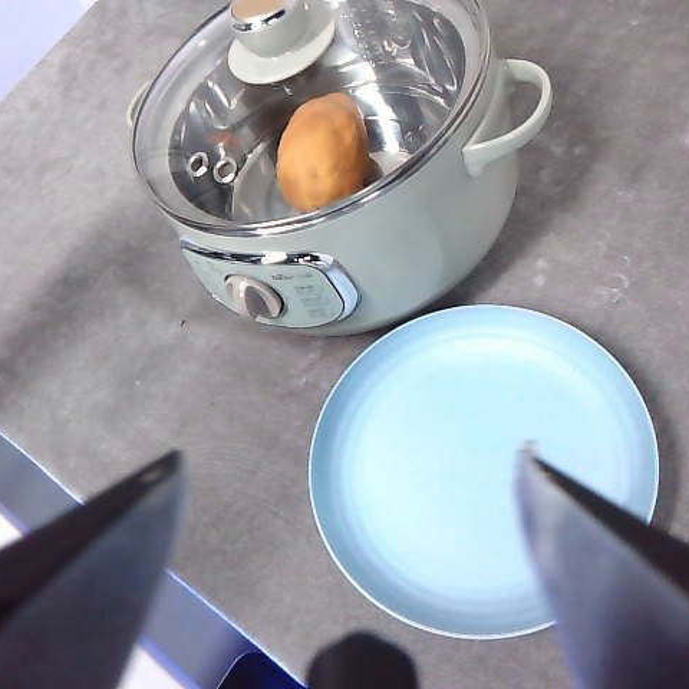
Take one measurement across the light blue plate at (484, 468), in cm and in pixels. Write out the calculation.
Real span ≈ 20.1 cm
Opposite edges: (359, 591), (595, 341)
Span in the image = √((595 - 359)² + (591 - 341)²) = 344 px
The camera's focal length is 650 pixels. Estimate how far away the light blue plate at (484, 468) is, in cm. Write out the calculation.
Distance from the camera = focal length · real span / span in the image = 650 · 20.1 / 344 = 38.0 cm
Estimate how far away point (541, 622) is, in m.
0.334
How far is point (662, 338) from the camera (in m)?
0.401
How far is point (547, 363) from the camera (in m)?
0.410
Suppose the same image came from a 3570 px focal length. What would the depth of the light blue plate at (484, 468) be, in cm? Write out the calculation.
Distance from the camera = focal length · real span / span in the image = 3570 · 20.1 / 344 = 208.6 cm
